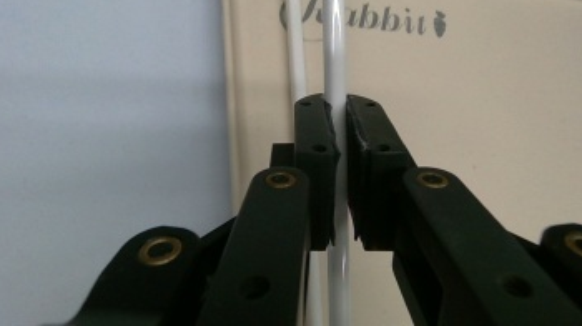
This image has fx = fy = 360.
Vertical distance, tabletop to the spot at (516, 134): 0 mm.
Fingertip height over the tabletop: 44 mm.
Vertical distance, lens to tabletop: 139 mm.
